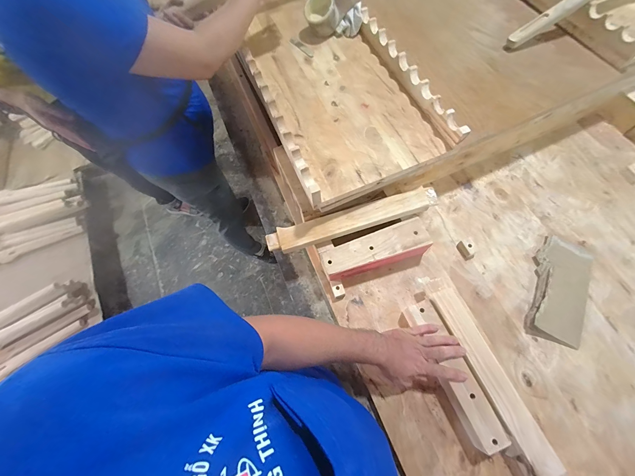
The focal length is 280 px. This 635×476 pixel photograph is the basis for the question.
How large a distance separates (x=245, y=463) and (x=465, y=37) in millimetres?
1031

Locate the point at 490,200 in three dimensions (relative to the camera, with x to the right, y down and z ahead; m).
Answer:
(0.463, -0.100, 0.748)

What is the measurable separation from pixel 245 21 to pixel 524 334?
36.31 inches

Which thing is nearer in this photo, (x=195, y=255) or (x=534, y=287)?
(x=534, y=287)

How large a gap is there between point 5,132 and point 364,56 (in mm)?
2520

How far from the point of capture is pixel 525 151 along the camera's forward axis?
799 mm

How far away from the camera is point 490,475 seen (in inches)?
20.55

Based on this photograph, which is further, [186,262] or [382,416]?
[186,262]

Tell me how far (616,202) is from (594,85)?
1.004 feet

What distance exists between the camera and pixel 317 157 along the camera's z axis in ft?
2.027

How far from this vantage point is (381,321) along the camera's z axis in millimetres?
640

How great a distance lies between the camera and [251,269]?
4.970 ft

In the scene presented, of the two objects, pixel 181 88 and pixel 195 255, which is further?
pixel 195 255

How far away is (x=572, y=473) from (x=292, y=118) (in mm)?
902

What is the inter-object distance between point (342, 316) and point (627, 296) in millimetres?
654

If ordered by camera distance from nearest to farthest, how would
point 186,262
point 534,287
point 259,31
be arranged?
point 534,287, point 259,31, point 186,262

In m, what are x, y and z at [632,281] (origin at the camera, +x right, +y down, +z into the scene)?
(0.738, 0.101, 0.657)

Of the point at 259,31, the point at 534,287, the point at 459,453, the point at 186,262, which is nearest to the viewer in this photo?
the point at 459,453

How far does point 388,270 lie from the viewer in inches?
27.20

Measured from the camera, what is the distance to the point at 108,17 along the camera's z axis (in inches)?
24.84

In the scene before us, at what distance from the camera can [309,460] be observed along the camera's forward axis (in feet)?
0.680

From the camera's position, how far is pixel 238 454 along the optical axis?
181mm

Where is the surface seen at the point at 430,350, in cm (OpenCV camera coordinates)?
(22.0, 21.9, 54.5)
